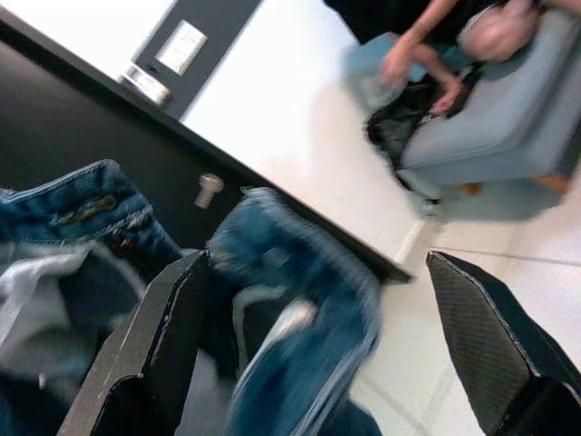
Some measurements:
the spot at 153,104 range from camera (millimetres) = 1065
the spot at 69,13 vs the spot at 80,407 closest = spot at 80,407
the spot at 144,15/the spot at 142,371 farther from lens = spot at 144,15
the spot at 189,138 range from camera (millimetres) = 1085
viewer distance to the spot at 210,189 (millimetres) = 1133
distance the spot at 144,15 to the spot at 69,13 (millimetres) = 199
